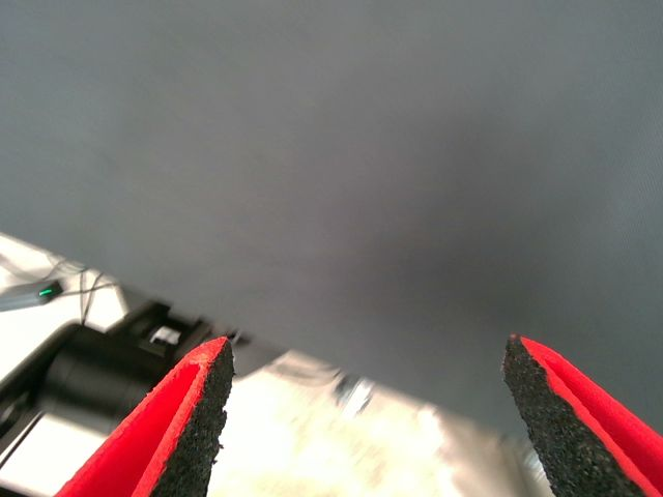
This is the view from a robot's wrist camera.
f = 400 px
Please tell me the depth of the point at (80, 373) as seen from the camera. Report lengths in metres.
0.49 m

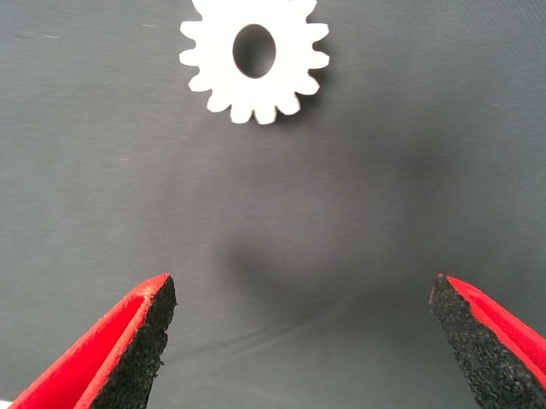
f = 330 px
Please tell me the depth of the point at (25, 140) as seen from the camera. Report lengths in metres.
0.13 m

